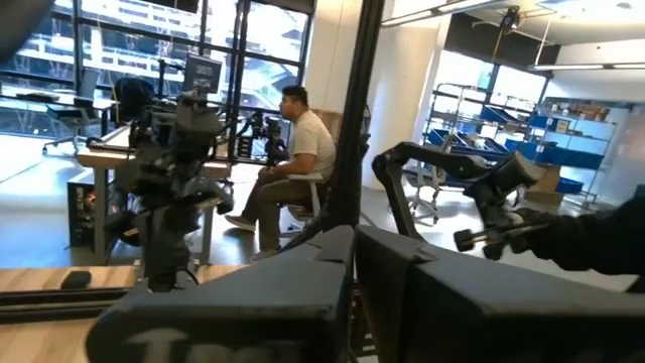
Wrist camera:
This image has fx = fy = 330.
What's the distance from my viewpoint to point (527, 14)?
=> ~498 cm
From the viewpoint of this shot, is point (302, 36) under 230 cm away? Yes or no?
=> No
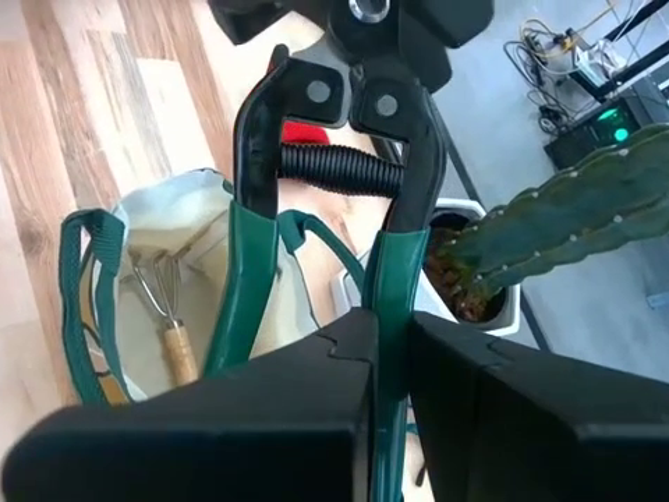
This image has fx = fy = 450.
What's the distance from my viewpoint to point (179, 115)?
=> ~47 cm
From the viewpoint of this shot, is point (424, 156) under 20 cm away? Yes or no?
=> Yes
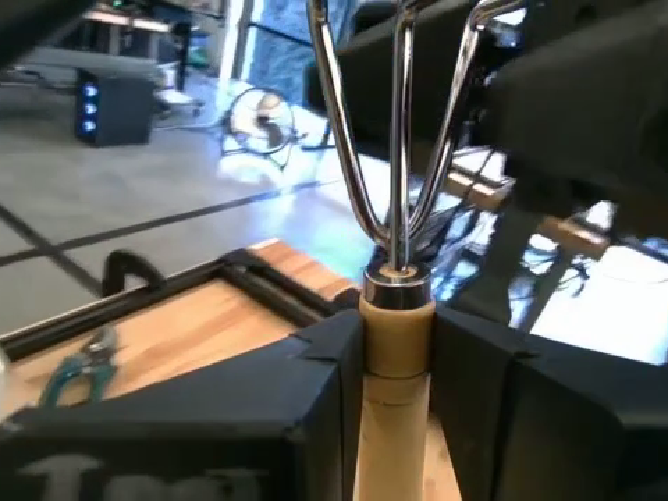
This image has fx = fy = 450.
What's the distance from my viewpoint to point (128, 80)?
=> ~324 cm
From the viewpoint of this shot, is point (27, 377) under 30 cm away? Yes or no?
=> No
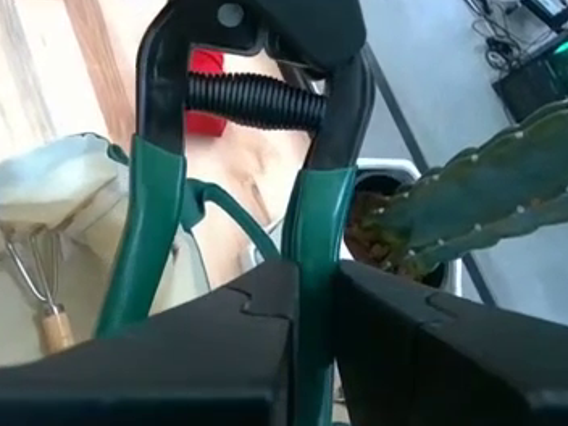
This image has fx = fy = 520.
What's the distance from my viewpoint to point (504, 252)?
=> ~230 cm
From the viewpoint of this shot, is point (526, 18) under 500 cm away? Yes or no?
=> Yes
